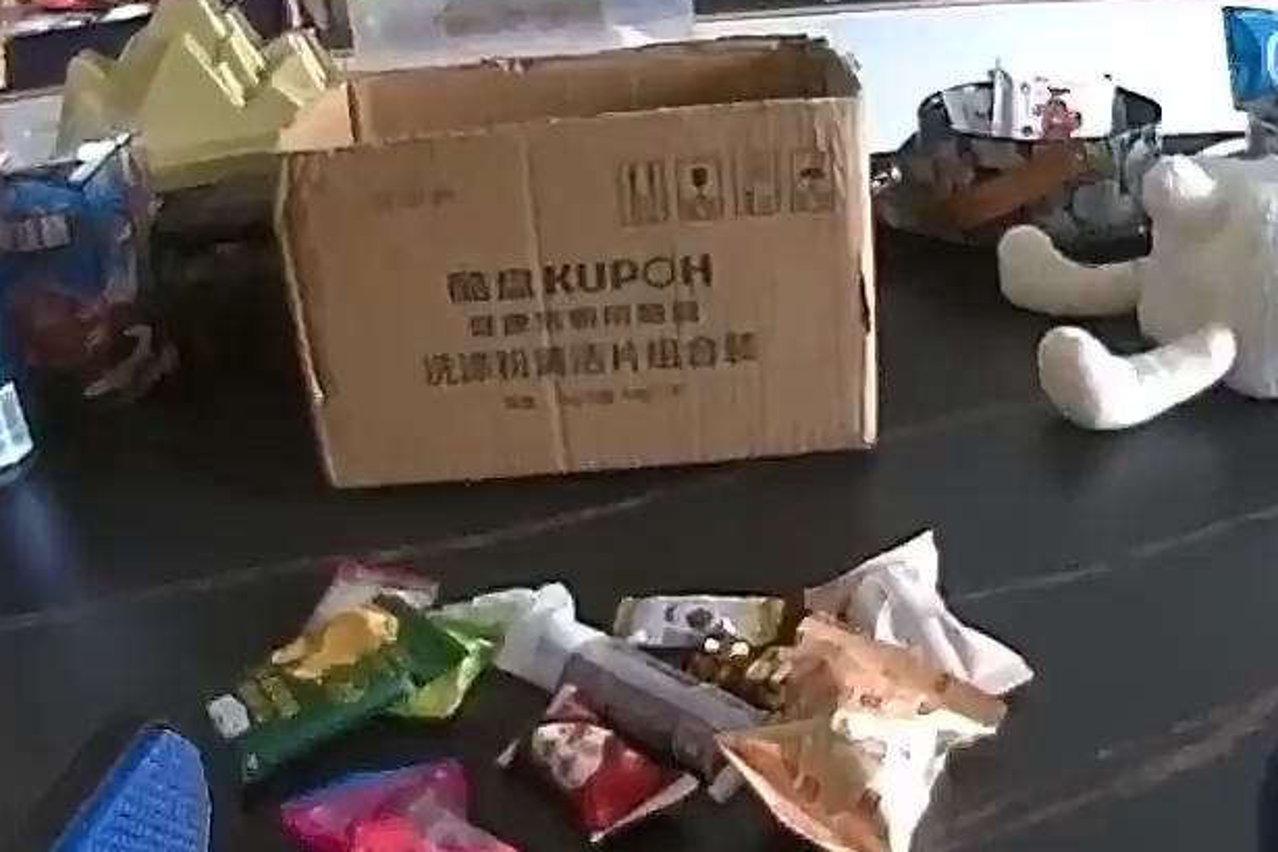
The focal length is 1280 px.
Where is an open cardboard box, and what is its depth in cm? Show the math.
Pixel: (580, 271)
Edges: (289, 287), (871, 237)
Size in the image = √((871 − 289)² + (287 − 237)²) = 584 px
Physical size ≈ 22.9 cm
Depth = focal length × physical size ÷ size in the image = 1280 × 22.9 ÷ 584 = 50.2 cm
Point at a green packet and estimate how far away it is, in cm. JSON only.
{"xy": [331, 676], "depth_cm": 39.8}
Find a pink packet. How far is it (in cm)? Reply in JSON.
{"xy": [404, 832], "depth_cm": 31.7}
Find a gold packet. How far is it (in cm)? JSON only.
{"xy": [857, 759], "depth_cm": 33.2}
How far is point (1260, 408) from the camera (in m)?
0.549
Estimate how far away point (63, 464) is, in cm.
56.8
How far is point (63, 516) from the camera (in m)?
0.524
